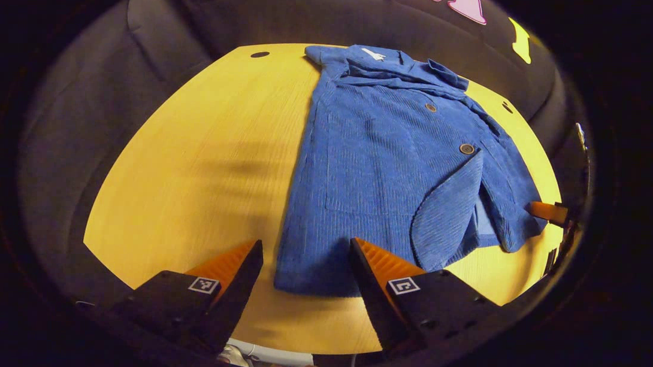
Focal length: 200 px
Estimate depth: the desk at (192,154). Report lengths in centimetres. ~20.1 centimetres
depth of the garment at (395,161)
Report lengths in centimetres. ~20.5 centimetres
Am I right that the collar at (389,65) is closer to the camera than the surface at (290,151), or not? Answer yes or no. No
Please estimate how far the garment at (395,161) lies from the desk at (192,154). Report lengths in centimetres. ~25.1 centimetres
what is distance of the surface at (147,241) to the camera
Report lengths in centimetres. ~13.5 centimetres
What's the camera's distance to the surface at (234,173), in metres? ~0.190 metres
